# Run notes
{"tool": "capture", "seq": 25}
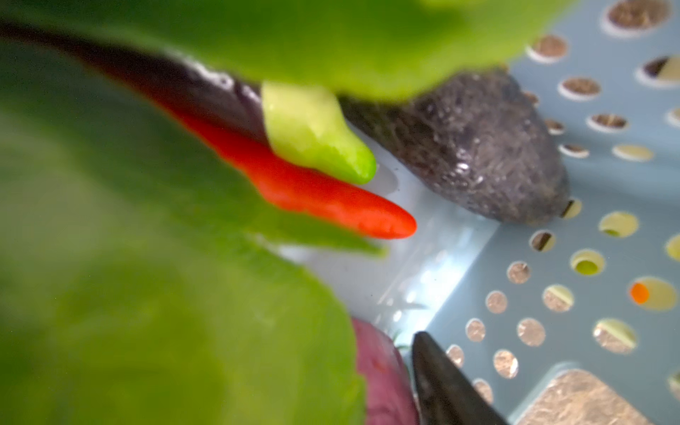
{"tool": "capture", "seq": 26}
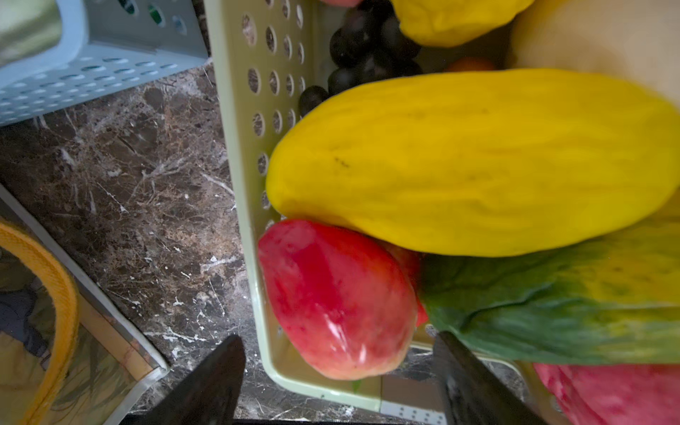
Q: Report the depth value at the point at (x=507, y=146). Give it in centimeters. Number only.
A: 6.1
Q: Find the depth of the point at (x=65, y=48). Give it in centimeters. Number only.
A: 8.5
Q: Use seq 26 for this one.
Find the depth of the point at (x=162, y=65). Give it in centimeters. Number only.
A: 13.9
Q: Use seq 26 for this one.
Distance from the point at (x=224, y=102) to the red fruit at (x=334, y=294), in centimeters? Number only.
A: 7.2
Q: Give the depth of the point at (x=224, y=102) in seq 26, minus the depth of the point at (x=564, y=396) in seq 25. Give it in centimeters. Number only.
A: -9.2
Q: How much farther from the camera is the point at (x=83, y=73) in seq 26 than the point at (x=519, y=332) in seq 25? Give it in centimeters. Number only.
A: 3.0
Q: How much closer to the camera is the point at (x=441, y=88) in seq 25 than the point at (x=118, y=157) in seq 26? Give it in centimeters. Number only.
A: 13.9
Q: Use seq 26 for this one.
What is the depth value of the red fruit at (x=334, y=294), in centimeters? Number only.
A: 8.0
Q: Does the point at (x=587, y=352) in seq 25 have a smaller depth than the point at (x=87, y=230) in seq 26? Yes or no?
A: Yes.
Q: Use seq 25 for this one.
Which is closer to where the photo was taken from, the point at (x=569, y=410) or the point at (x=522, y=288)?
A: point at (x=522, y=288)
